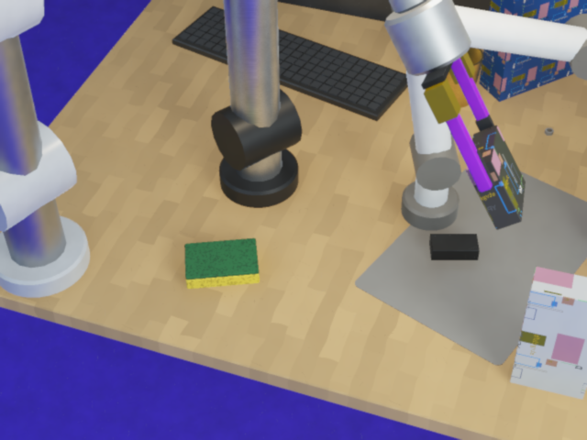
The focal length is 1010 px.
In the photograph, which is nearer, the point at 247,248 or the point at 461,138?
the point at 461,138

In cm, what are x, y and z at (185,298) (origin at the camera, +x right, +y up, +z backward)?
(-15.4, -11.2, -144.6)

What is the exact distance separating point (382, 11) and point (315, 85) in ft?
0.88

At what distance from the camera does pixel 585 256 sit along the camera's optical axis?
1488 millimetres

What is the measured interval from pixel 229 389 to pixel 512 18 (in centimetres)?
115.2

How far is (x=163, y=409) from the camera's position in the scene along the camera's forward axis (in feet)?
7.15

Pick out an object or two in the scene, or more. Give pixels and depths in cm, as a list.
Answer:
- box [454, 247]: 147.6 cm

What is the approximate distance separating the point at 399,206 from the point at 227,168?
0.904 feet

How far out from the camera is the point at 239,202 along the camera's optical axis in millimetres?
1568

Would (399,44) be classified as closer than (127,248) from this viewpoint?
Yes

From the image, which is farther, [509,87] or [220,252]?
[509,87]

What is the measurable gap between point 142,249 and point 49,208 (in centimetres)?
17.4

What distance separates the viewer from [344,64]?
180.2 cm

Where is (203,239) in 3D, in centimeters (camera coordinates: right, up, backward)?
(-13.6, -3.0, -152.7)

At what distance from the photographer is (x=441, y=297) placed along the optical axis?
4.714 feet

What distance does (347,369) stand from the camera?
135.2cm

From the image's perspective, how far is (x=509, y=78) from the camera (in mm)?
1718

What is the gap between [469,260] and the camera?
4.874 feet
